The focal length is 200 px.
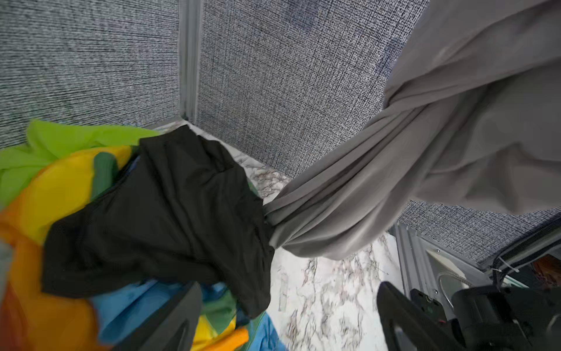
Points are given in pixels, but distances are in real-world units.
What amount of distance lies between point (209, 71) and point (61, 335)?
1.900 feet

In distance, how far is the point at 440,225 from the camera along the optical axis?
1.834 ft

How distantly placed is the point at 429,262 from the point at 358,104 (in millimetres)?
418

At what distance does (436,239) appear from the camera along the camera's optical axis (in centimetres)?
58.3

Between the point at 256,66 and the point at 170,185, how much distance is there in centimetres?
41.8

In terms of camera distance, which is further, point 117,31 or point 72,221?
point 117,31

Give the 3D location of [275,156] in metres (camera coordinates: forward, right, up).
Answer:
(0.633, -0.042, 0.070)

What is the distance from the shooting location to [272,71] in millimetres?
511

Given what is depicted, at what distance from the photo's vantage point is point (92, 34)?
0.362 m

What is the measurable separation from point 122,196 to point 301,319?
29.0 cm

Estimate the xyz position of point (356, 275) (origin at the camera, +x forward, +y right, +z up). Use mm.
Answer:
(406, 140, -186)

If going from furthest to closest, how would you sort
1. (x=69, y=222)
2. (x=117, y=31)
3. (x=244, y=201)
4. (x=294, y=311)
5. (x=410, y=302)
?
1. (x=117, y=31)
2. (x=294, y=311)
3. (x=244, y=201)
4. (x=69, y=222)
5. (x=410, y=302)

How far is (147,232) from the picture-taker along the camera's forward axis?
0.646ft

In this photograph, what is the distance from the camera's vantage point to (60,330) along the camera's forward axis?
0.167m

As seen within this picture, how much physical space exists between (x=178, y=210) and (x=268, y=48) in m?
0.439

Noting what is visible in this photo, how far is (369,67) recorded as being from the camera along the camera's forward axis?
1.451ft

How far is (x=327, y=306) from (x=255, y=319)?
0.152m

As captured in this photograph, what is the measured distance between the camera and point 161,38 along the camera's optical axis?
0.479 m

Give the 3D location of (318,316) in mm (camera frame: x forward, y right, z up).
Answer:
(322, 49, -210)

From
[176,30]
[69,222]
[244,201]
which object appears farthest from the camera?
[176,30]

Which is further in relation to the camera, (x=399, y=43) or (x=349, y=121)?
(x=349, y=121)

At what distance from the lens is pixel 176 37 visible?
1.681 ft
